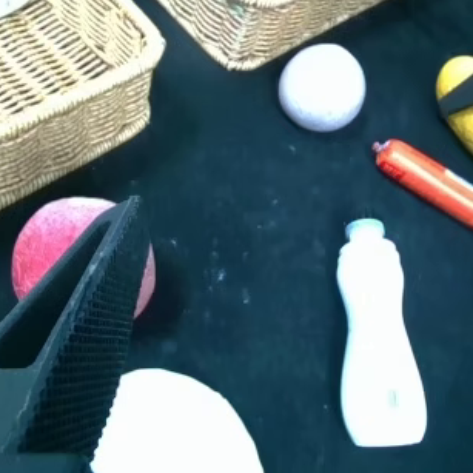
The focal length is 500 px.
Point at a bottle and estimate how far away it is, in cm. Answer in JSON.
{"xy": [378, 339], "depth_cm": 28.7}
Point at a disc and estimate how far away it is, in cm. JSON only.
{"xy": [177, 441], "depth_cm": 22.9}
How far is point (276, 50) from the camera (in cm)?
40.9
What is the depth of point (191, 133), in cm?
35.0
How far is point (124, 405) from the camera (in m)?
0.225
